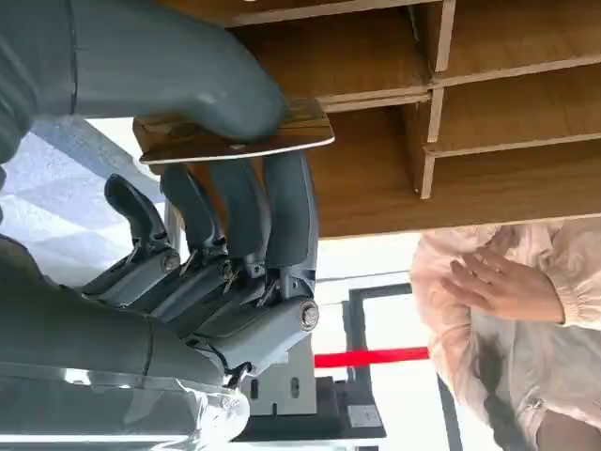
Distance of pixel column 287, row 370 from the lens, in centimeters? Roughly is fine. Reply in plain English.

The estimated depth of pixel column 287, row 370 from the camera is 100 centimeters.

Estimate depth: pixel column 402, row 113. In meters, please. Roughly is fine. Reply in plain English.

The distance from the camera to pixel column 402, row 113 is 0.18 meters.

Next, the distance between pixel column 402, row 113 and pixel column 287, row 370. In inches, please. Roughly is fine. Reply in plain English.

Straight-line distance, pixel column 402, row 113 to pixel column 287, row 370: 36 inches.

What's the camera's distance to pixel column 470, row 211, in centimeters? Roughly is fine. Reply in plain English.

Measured from the camera, pixel column 470, row 211 is 16 centimeters away.

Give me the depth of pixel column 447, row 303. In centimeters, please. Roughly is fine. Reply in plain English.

The depth of pixel column 447, row 303 is 88 centimeters.

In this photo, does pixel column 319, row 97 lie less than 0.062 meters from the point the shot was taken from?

No

